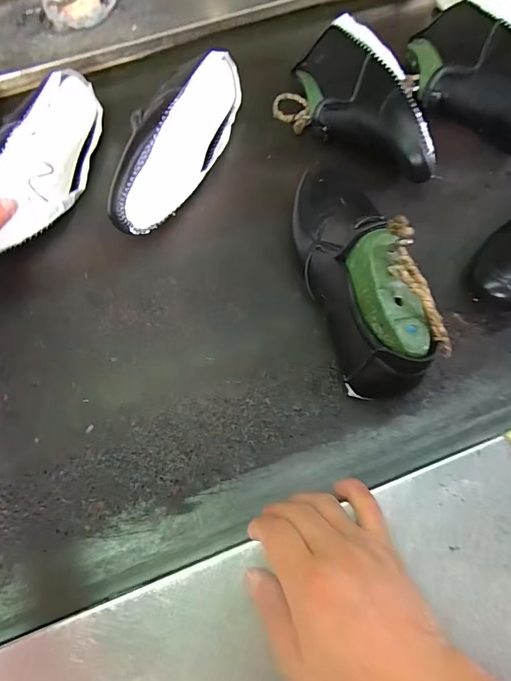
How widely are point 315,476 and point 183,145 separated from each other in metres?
0.382

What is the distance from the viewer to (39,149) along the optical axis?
1.588 ft

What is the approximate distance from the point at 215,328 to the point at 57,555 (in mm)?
238

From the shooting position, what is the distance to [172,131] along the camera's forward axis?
0.455 metres

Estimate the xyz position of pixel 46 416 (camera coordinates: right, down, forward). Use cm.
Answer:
(-19.8, 7.2, 39.2)

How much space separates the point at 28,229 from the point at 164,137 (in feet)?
0.621

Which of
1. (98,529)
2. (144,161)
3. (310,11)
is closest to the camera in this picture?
(98,529)

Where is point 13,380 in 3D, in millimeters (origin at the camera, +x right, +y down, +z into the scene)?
(-240, 40, 410)

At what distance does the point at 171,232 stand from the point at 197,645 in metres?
0.394

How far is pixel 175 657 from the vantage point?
0.267 m

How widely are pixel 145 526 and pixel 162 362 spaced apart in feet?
0.487

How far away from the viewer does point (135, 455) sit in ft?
1.209

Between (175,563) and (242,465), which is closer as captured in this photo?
(175,563)

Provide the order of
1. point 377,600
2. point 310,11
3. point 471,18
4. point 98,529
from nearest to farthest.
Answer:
1. point 377,600
2. point 98,529
3. point 471,18
4. point 310,11

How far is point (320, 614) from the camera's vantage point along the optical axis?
0.749 ft

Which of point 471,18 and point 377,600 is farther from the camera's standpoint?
point 471,18

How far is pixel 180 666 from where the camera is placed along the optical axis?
0.265m

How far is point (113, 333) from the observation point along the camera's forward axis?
42.8 cm

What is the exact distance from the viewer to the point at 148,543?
334 mm

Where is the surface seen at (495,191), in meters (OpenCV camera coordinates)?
(0.276, -0.171, 0.475)

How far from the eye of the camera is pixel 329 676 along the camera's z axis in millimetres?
221

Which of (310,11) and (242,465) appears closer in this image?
(242,465)

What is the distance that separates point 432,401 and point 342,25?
1.576 feet
